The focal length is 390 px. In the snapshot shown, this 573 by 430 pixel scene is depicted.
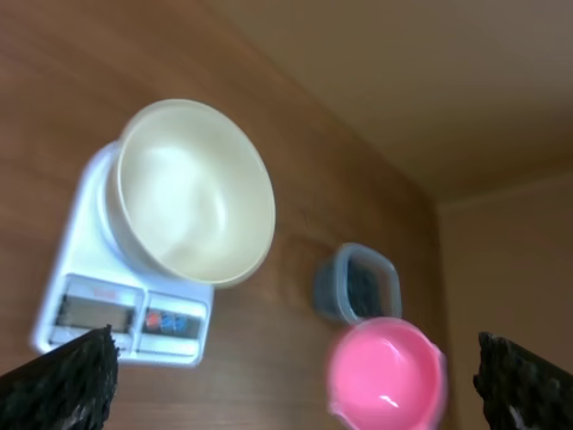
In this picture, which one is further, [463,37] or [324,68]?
[324,68]

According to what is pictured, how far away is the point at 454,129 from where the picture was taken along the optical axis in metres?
0.76

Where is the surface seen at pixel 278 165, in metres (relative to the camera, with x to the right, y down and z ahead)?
(-0.011, -0.076, 0.598)

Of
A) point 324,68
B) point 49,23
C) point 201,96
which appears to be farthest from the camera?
point 324,68

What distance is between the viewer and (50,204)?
0.35m

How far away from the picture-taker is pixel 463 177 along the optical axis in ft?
2.99

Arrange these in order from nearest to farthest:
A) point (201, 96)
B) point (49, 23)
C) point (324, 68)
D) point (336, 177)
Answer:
point (49, 23), point (201, 96), point (324, 68), point (336, 177)

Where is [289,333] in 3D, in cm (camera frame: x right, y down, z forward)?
(0.5, 16.1, 52.5)

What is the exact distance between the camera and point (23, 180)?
0.34 meters

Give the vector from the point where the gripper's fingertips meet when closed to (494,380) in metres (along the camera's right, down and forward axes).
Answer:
(0.046, 0.006, -0.006)

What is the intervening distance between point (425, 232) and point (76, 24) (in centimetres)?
82.7

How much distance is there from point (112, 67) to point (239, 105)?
0.596ft

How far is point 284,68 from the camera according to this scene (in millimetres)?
654

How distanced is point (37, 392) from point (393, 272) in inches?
24.08

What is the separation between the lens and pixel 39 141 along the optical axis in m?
0.36

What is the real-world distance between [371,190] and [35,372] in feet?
2.52

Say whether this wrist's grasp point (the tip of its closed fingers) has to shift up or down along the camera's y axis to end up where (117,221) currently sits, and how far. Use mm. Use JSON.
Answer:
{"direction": "up", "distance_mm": 29}

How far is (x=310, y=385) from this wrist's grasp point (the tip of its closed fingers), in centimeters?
48.2

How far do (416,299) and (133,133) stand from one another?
70.3 centimetres

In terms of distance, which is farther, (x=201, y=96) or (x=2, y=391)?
(x=201, y=96)

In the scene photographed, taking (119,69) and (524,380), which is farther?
(119,69)

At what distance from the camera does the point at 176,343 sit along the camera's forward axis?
38.3cm

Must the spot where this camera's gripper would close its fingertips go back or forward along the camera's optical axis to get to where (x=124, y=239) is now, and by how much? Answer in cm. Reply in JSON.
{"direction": "forward", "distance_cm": 21.7}

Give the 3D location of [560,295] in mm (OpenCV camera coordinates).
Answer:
(576, 170, 779)

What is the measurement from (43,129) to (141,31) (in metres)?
0.18

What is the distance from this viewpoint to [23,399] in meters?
0.07

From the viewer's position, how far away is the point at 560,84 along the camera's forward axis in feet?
2.06
